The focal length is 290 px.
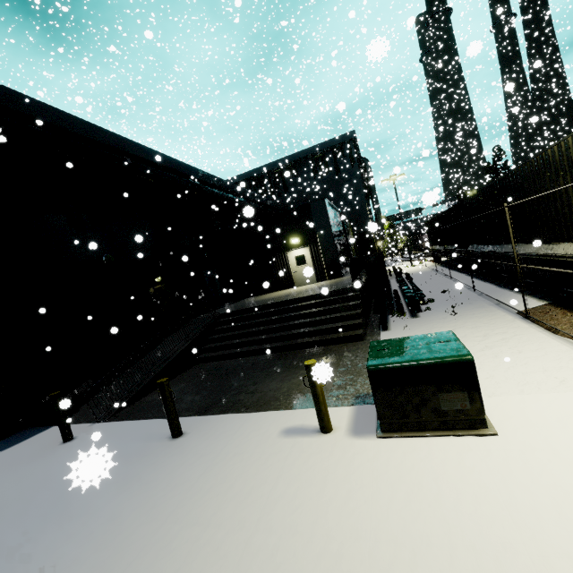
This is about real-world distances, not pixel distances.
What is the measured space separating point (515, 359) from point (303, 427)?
4502 millimetres

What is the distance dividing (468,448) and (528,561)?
1344 millimetres

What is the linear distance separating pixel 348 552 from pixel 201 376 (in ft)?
25.0

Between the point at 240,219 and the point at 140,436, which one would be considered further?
the point at 240,219

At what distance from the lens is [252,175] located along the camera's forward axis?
3497cm

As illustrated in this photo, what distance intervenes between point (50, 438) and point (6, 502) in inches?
105

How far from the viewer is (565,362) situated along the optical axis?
5238 mm

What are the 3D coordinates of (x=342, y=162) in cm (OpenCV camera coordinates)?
(637, -1411, 3259)

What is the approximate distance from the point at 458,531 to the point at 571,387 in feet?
11.5

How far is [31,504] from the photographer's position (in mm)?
4586

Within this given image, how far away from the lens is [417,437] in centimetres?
395

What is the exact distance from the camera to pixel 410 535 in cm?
266

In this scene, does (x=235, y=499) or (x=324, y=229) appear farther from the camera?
(x=324, y=229)

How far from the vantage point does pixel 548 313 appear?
297 inches

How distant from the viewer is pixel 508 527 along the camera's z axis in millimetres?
2521

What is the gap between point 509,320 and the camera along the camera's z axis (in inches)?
315

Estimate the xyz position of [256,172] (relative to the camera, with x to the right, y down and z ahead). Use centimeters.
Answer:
(-364, -1386, 3478)

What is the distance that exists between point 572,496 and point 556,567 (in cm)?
81

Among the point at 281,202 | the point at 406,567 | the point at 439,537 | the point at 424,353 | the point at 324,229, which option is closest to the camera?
the point at 406,567

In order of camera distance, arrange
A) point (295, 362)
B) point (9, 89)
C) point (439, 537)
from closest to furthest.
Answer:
1. point (439, 537)
2. point (295, 362)
3. point (9, 89)

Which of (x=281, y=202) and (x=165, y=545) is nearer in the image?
(x=165, y=545)

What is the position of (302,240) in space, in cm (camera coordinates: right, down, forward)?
(102, -299, 1859)

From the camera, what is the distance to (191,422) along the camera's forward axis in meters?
6.14
